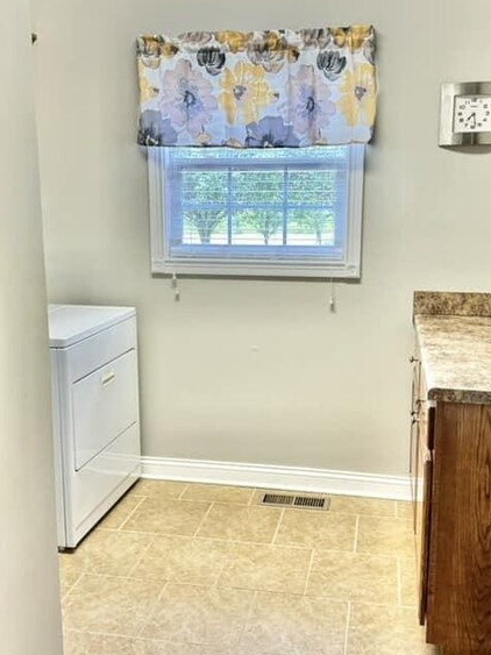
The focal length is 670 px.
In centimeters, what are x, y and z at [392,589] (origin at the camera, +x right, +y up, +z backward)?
(54, -96, -246)

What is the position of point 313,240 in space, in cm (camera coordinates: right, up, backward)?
(31, 40, -306)

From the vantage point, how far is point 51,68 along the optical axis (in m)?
3.15

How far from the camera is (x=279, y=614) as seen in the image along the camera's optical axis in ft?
7.57

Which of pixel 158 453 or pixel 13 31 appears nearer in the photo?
pixel 13 31

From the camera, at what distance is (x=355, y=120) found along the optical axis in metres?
2.82

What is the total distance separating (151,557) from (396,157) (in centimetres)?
196

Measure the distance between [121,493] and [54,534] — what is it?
176 cm

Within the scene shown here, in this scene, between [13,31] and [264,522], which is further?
[264,522]

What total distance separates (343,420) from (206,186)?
1272mm

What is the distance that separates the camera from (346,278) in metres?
3.04

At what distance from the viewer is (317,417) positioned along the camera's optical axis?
10.5 feet

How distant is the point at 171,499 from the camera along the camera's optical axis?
3.18 metres

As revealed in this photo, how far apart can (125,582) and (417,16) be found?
2.55 m

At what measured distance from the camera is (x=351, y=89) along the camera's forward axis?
9.19 feet

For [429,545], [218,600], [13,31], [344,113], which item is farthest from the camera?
[344,113]

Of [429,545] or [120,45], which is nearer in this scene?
[429,545]

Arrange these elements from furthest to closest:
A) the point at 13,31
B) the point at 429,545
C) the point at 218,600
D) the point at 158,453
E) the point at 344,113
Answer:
1. the point at 158,453
2. the point at 344,113
3. the point at 218,600
4. the point at 429,545
5. the point at 13,31

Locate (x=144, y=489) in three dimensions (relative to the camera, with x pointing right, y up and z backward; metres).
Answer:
(-0.49, -0.79, -3.29)

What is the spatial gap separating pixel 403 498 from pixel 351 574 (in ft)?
2.31

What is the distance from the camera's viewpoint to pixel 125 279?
129 inches

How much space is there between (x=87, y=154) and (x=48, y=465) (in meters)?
2.11

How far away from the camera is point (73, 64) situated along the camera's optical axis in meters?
3.13
